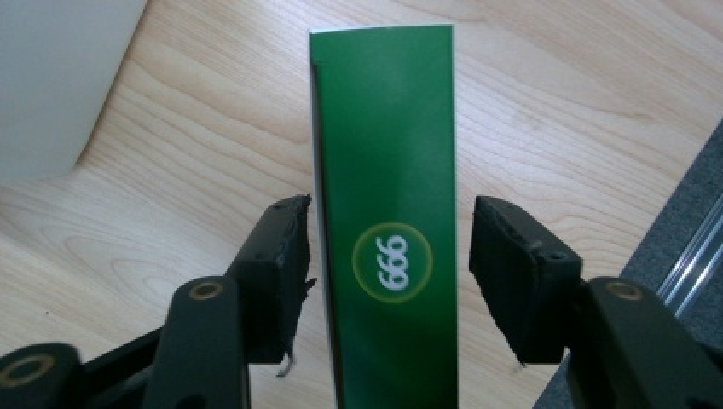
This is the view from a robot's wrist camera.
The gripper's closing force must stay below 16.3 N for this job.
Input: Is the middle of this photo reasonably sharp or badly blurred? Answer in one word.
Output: Sharp
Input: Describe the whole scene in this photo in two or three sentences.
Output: A long green box with a round emblem and white characters lies on a light wood-grain surface. Two black gripper jaws sit on either side of it. A plain pale object is in the top left corner, and a dark grey area with a shiny strip is at the lower right.
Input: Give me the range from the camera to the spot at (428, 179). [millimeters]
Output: It's about 80 mm away.
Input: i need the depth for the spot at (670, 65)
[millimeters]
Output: 208 mm, roughly.
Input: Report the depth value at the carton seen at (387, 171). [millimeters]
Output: It's about 80 mm away.
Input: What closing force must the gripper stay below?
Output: The gripper must stay below a closing force of 16.3 N.
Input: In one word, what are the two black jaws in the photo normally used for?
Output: Gripping
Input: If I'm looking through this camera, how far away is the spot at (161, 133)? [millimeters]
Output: Roughly 209 mm.
